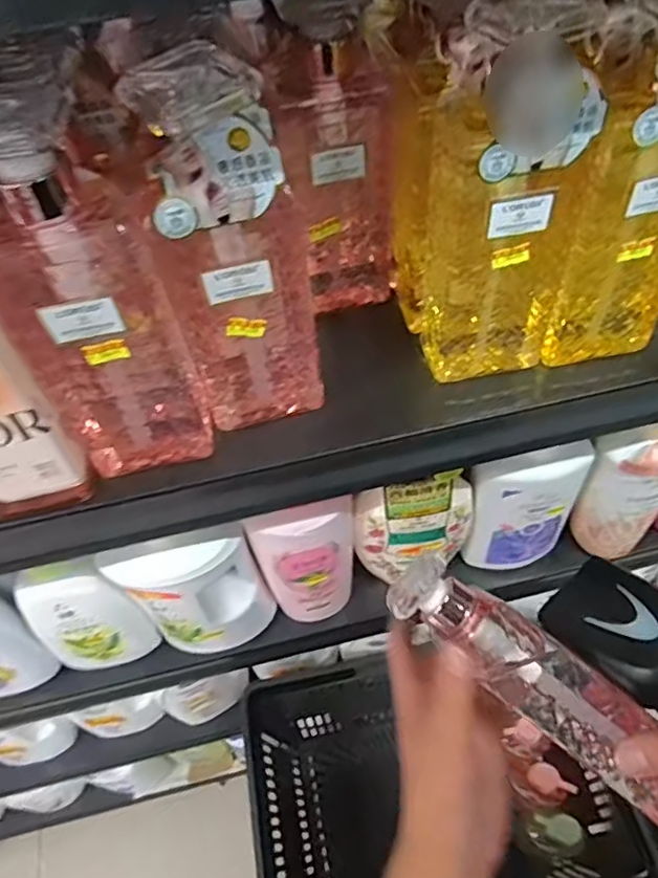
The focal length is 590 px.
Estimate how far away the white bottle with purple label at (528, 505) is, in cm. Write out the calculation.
Opposite edges: (471, 473), (588, 473)
Actual span ≈ 12.3 cm
Apparent span = 588 - 471 = 117 px
Distance from the camera = focal length × actual span / apparent span = 590 × 12.3 / 117 = 62.0 cm
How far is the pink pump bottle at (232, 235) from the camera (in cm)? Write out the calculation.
Opposite edges: (171, 47), (279, 418)
Actual span ≈ 21.2 cm
Apparent span = √((279 - 171)² + (418 - 47)²) = 386 px
Distance from the camera = focal length × actual span / apparent span = 590 × 21.2 / 386 = 32.4 cm
